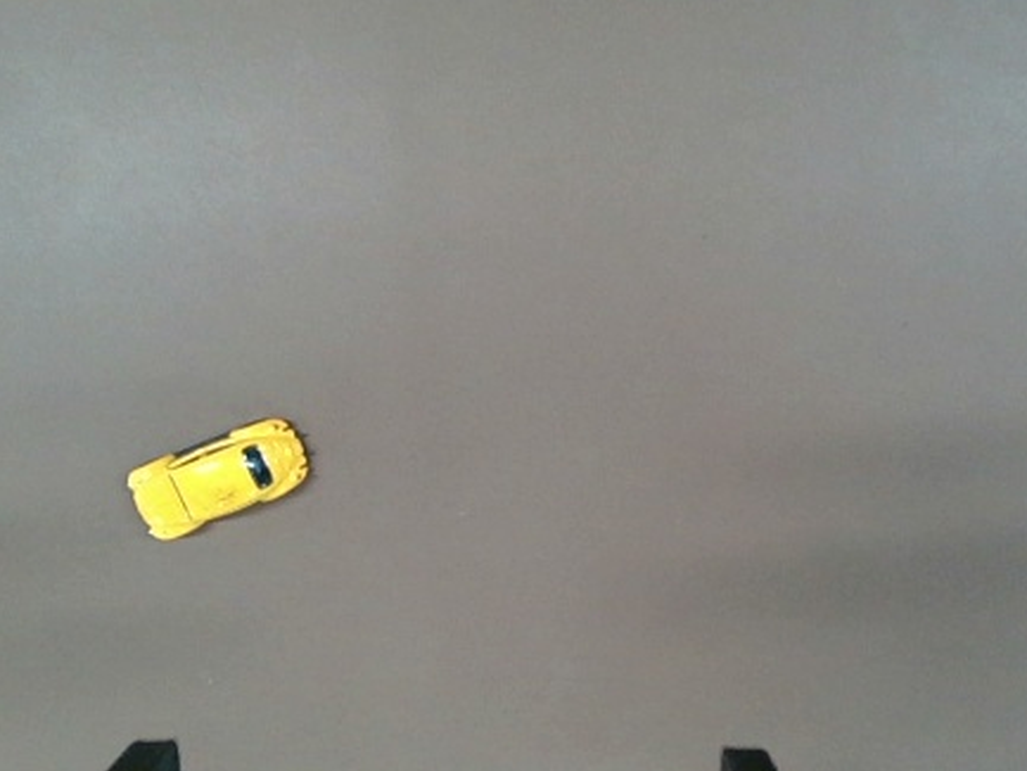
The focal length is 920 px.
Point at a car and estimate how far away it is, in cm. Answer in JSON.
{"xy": [221, 478], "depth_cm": 52.3}
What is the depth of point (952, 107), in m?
0.508
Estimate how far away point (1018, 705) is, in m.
0.573
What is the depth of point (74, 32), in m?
0.510
